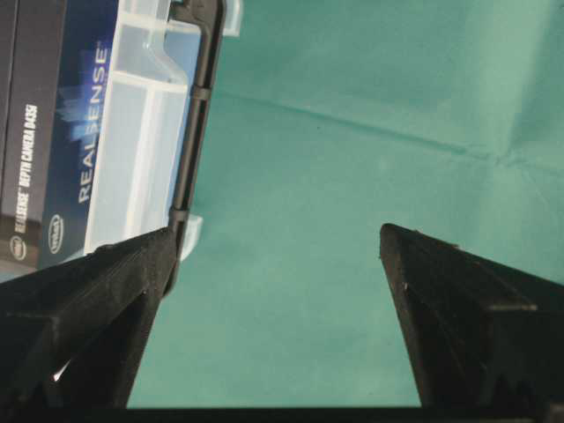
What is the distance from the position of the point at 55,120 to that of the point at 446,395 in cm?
21.1

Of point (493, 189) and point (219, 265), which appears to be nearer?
point (493, 189)

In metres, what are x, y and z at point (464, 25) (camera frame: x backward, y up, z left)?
(-0.337, 0.114, -0.109)

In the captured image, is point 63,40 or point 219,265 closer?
point 63,40

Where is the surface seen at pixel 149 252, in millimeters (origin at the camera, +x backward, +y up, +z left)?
(-138, -8, 31)

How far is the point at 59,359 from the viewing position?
3.76 inches

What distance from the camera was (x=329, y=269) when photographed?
385mm

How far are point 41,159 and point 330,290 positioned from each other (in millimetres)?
206

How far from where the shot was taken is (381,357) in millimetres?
395

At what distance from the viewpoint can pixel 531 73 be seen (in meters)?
0.338

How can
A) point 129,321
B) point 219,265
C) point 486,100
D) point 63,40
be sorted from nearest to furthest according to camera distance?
1. point 129,321
2. point 63,40
3. point 486,100
4. point 219,265

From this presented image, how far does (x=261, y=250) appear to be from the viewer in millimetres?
388

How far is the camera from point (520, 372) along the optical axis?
0.083 m

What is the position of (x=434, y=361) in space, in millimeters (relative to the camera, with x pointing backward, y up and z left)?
(-123, -31, -33)

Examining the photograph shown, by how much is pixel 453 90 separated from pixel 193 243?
191 millimetres

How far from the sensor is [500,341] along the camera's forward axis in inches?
3.52

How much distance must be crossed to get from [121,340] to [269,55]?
0.264m

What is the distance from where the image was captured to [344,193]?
0.371 metres

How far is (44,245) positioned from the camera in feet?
0.910

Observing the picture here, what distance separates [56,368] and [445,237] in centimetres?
30.9

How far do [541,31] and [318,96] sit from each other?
134 mm

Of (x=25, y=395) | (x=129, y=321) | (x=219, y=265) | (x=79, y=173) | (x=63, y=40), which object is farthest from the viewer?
(x=219, y=265)

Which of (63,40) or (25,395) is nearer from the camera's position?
(25,395)
